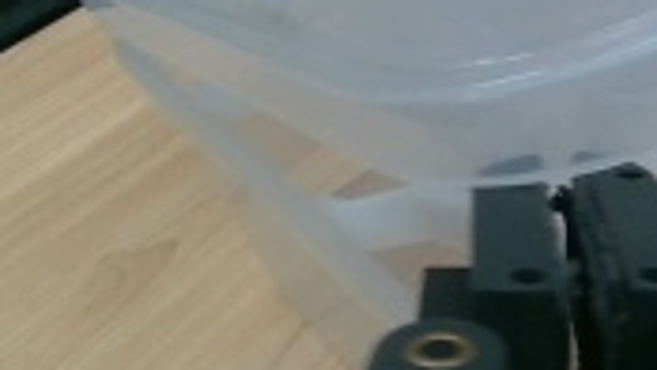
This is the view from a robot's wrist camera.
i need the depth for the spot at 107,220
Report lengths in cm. 33
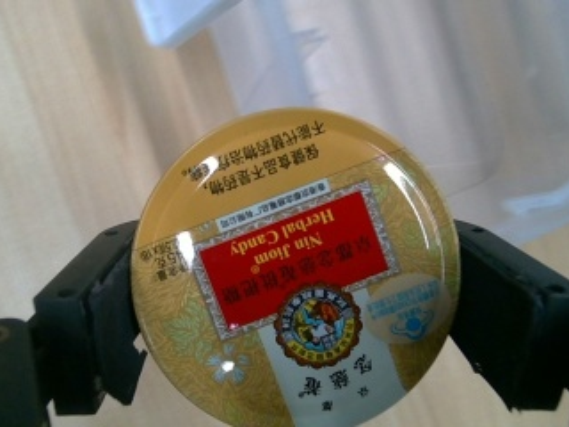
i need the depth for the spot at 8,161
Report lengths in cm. 19
